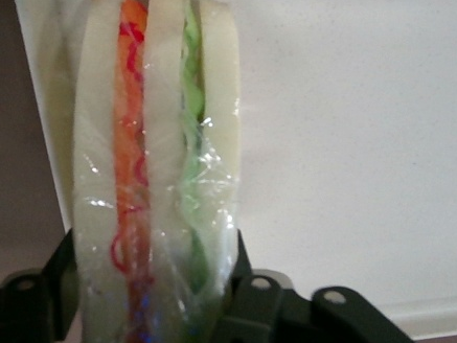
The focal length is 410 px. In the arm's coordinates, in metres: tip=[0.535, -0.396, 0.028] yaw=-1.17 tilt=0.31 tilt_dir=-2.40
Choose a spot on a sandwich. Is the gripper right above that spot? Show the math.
Sandwich: at (152, 173)
Where the gripper would land: (153, 204)
Gap right in the picture: about 0.000 m
Gap up in the picture: about 0.058 m
Picture right, in the arm's axes = (cos(yaw), sin(yaw)) = (cos(-1.17), sin(-1.17)) = (0.390, -0.921)
Picture up, in the arm's axes = (-sin(yaw), cos(yaw)) = (0.921, 0.390)
Move = gap right * picture right + gap up * picture up = 0.000 * (0.390, -0.921) + 0.058 * (0.921, 0.390) = (0.053, 0.023) m
Goal = tip + move = (0.535, -0.396) + (0.053, 0.023) = (0.588, -0.373) m
Distance to move = sqrt(0.053^2 + 0.023^2) = 0.058 m
Lined up (within 0.02 m)? 0.058 >= 0.02, so no
